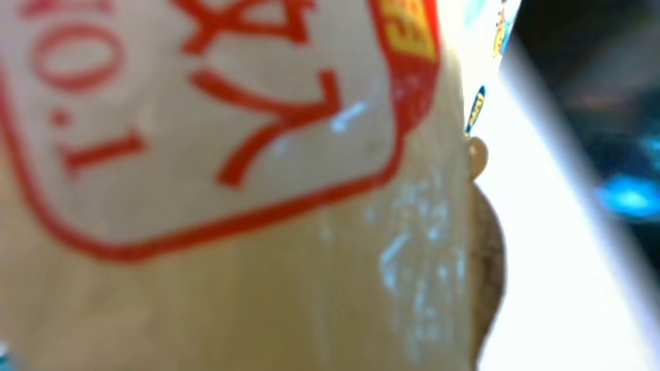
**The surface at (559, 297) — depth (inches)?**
around 20 inches

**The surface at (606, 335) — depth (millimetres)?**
around 493 millimetres

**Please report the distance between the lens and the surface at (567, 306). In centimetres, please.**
around 51 centimetres

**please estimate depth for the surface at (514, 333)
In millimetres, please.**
around 500 millimetres

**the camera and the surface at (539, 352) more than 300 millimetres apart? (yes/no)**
yes

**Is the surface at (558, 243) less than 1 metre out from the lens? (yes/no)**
yes

